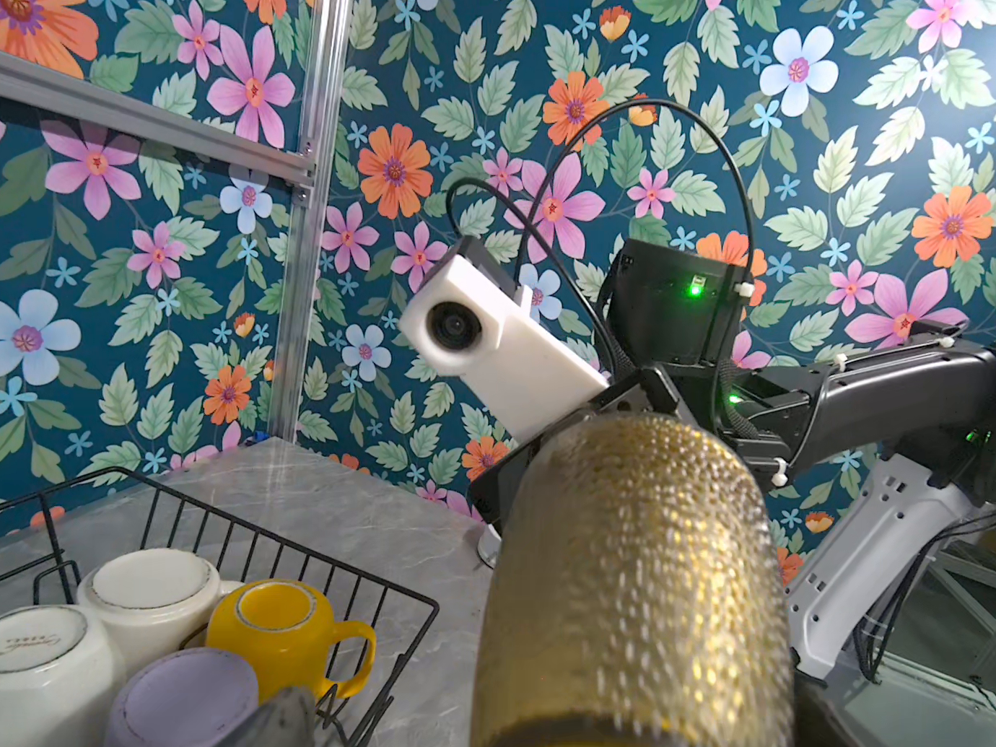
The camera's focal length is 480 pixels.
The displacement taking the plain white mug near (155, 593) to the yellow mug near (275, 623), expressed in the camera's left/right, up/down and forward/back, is 92 millimeters right, 16 millimeters down and 11 millimeters back.
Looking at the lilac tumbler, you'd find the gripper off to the right in this shot.
